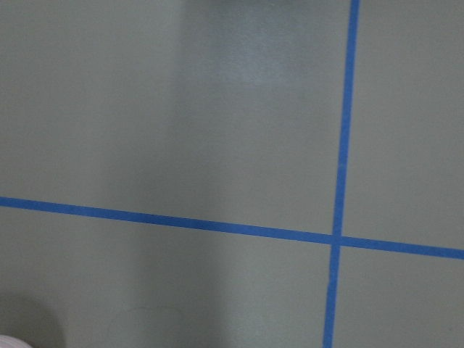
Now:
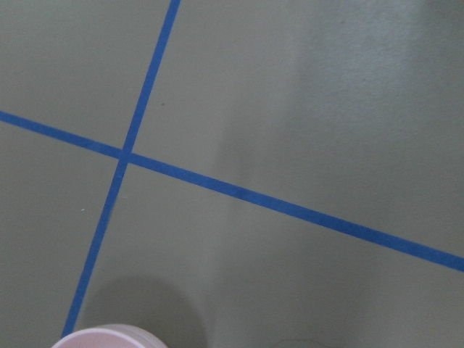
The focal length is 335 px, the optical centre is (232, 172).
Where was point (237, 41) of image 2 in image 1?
[60, 117]
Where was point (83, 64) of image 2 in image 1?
out of view
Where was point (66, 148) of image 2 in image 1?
out of view
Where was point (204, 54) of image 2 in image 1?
[36, 129]
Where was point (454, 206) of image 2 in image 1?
[219, 211]
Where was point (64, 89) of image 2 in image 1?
out of view
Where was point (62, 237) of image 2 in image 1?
out of view
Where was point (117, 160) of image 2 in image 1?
out of view
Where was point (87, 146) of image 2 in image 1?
out of view
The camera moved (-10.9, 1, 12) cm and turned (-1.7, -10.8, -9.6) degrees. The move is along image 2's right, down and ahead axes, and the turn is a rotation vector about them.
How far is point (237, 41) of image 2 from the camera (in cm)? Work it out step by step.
Match in image 1: (60, 117)
Lens distortion: small
With the camera's turn undone = (60, 117) rotated by (1.7, 10.8, 9.6) degrees = (144, 90)
Shift in x = 144 - 237 = -93 px
Pixels from centre = 144 - 232 = -88 px
Depth = (focal length · move right - pixels from centre · move ahead) / shift = (335 · (-10.9) - (-88) · 12) / (-93) = (-3651.5 - (-1056)) / (-93) = -2595.5 / (-93) = 27.9 cm
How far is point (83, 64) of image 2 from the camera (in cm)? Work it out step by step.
Match in image 1: out of view, so can't triangulate
Depth ≈ 30.9 cm
